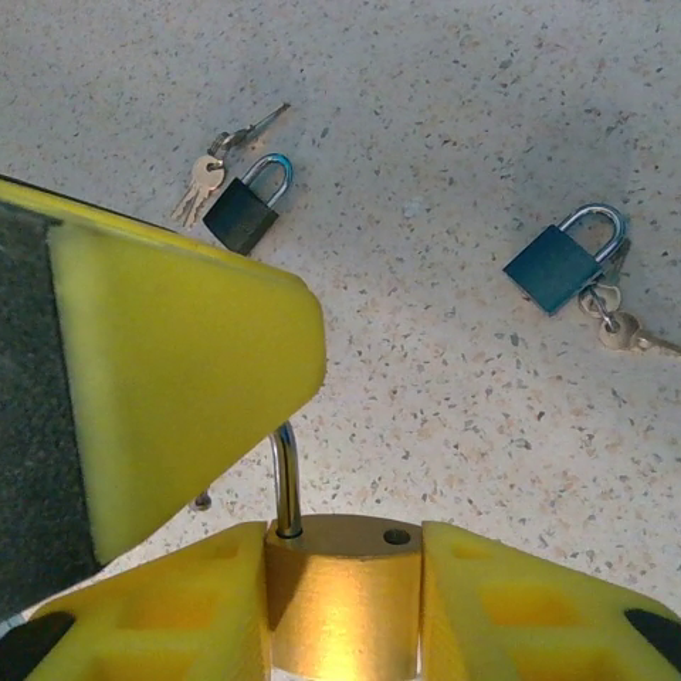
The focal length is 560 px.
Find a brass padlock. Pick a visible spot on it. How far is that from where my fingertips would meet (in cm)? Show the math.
Where the fingertips would meet: pixel (345, 552), depth ≈ 9.3 cm
Brass padlock: pixel (342, 573), depth ≈ 8.0 cm
Ahead = object depth - fingertip depth = 8.0 - 9.3 = -1.3 cm
Right of the fingertips ≈ -0.1 cm
Down from the fingertips ≈ -0.2 cm
Straight-line distance = √(ahead² + right² + down²) = √((-1.3)² + (-0.1)² + (-0.2)²) = 1.3 cm
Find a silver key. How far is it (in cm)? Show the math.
Location: (207, 178)
Edge pixels: (183, 223), (216, 157)
Size in the image = √((216 - 183)² + (223 - 157)²) = 74 px
True size ≈ 3.8 cm
Distance = focal length × true size / size in the image = 560 × 3.8 / 74 = 28.8 cm
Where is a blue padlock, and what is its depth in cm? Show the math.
Location: (554, 268)
Edge pixels: (527, 294), (618, 212)
Size in the image = √((618 - 527)² + (294 - 212)²) = 122 px
True size ≈ 4.3 cm
Distance = focal length × true size / size in the image = 560 × 4.3 / 122 = 19.7 cm
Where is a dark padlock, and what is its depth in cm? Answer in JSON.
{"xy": [239, 219], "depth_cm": 26.4}
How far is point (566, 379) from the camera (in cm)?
19.8
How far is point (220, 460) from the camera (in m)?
0.065
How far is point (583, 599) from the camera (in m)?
0.065
